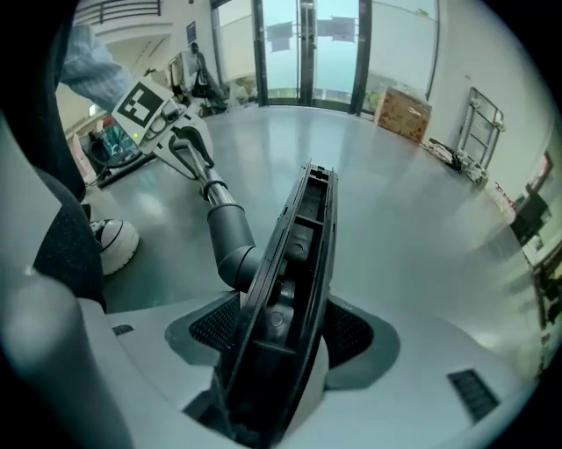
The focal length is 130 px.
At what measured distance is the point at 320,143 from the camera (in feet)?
1.489

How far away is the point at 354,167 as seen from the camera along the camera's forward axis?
1.096 ft

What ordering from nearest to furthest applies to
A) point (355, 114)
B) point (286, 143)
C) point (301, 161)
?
point (301, 161), point (286, 143), point (355, 114)

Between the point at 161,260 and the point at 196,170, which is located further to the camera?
the point at 196,170

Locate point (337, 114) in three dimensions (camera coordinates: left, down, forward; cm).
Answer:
(-74.5, -144.1, 132.6)

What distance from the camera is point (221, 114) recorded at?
5.327ft

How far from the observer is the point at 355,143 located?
19.62 inches

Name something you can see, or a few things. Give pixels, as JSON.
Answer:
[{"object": "nozzle", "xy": [295, 263]}, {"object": "wand", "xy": [207, 182]}]

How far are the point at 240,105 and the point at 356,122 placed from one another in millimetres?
1862

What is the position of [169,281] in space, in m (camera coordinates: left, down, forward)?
(0.153, 0.078, 0.147)

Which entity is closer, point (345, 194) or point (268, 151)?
point (345, 194)

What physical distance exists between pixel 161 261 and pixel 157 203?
0.578ft

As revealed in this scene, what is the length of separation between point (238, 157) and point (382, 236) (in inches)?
16.22

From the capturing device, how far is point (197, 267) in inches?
6.41

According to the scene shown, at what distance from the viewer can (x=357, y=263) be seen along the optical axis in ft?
0.533

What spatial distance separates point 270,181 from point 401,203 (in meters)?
0.310

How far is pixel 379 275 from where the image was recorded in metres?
0.149

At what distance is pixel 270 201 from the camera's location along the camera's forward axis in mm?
241
